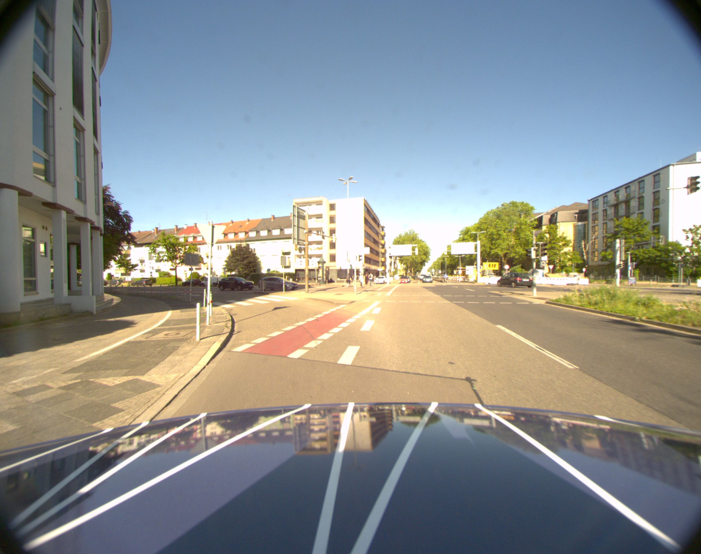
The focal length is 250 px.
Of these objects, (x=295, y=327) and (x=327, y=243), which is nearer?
(x=295, y=327)

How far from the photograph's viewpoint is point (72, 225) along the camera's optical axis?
11.7 metres

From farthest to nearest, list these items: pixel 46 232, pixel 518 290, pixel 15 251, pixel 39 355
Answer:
1. pixel 518 290
2. pixel 46 232
3. pixel 15 251
4. pixel 39 355

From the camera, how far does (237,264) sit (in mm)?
53071

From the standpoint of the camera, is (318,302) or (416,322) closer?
(416,322)

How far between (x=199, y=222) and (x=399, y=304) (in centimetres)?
7506

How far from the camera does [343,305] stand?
12.5m

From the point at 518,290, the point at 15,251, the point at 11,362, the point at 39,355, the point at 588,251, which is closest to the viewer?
the point at 11,362

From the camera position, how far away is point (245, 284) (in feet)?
88.6

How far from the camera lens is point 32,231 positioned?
32.2ft

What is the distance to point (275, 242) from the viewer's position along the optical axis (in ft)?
183

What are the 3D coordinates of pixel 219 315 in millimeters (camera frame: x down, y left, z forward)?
(1502, 5592, 10427)

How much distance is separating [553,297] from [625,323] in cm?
1022

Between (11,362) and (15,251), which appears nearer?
(11,362)

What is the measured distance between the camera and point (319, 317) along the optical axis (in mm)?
9681

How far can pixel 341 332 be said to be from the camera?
23.6ft

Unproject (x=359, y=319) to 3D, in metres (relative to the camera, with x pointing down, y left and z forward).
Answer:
(1.51, -0.29, 9.27)

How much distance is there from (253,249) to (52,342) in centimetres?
5481

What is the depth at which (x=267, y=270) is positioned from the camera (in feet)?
150

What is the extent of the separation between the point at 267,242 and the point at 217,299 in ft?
131

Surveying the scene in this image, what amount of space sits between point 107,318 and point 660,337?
17261mm

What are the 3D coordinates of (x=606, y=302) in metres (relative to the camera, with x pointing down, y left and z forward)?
(0.78, -8.77, 8.47)

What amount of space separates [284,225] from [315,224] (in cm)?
1062
